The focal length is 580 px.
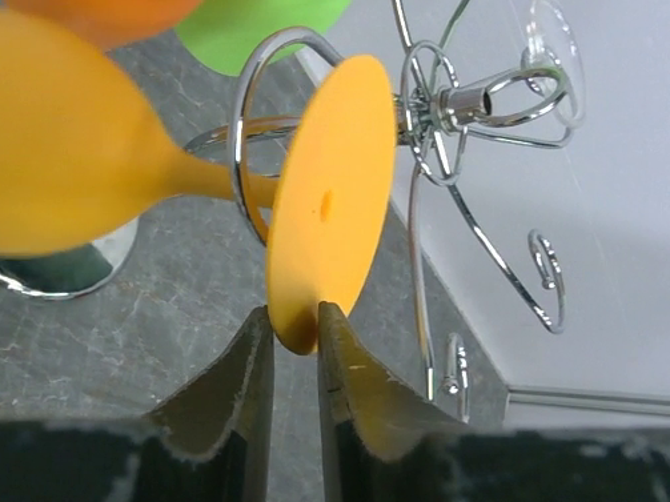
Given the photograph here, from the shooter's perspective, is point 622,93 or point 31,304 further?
point 622,93

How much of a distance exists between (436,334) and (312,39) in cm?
79.3

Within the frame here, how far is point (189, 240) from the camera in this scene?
52.3 centimetres

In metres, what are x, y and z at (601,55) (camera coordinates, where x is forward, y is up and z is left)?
(0.588, 0.198, -0.268)

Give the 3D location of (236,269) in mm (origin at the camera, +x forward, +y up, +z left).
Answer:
(568, -18, 98)

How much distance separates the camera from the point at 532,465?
0.109ft

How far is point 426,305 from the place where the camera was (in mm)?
883

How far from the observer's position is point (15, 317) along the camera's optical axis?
394 millimetres

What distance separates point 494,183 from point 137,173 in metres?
0.66

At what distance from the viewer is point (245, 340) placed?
113mm

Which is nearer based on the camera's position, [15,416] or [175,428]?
[175,428]

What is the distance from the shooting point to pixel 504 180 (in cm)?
75.4

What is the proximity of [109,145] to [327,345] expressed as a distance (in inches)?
3.59

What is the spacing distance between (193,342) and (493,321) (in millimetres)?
624

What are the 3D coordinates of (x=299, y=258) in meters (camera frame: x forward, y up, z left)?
(0.132, -0.002, 0.008)

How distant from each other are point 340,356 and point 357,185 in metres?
0.06

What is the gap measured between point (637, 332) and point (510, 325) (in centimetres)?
18.8

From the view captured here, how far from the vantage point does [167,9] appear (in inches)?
8.16

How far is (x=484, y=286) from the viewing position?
3.059ft

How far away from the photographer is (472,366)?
992 mm

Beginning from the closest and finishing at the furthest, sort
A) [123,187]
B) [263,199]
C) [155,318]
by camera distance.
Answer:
[263,199]
[123,187]
[155,318]

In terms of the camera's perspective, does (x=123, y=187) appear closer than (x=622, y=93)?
Yes

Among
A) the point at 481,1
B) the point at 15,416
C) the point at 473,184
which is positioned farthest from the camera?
the point at 473,184
